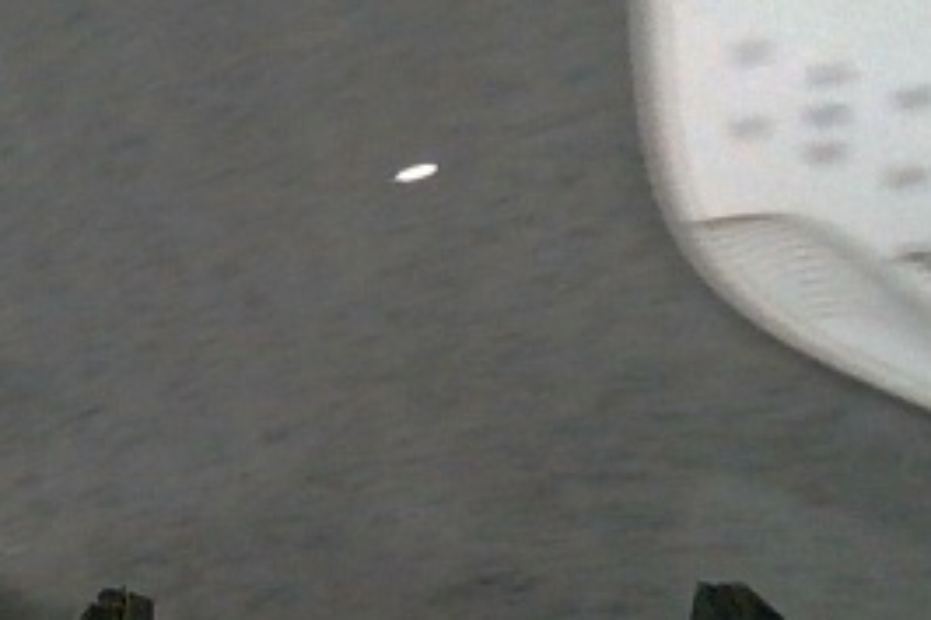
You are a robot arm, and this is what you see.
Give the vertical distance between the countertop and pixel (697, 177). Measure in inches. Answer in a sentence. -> It's 2.3 inches up.
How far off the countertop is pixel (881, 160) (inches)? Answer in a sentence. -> Its height is 3.0 inches.
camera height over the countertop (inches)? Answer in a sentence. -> It's 9.4 inches up.
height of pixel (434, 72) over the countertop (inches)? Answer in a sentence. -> It's 0.0 inches up.
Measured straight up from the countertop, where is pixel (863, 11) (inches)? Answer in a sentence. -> It's 4.1 inches up.
